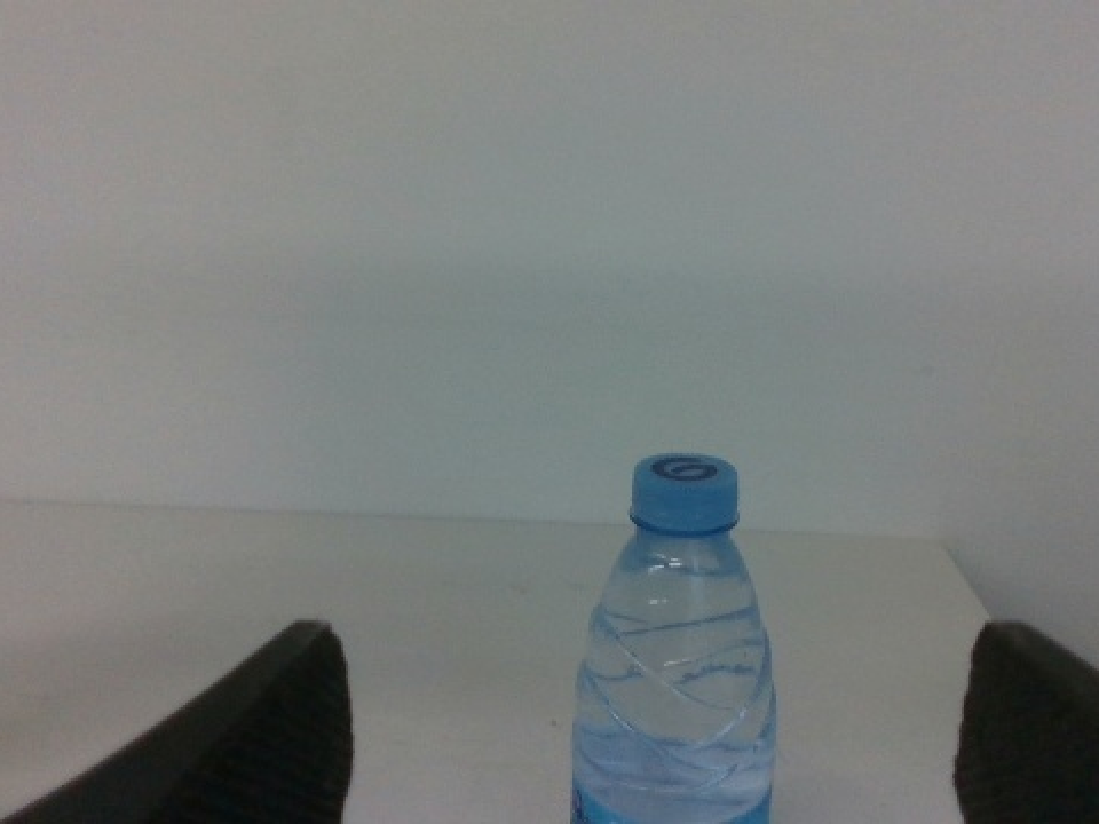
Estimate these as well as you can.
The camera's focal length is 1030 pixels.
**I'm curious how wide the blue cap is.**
3.0 centimetres

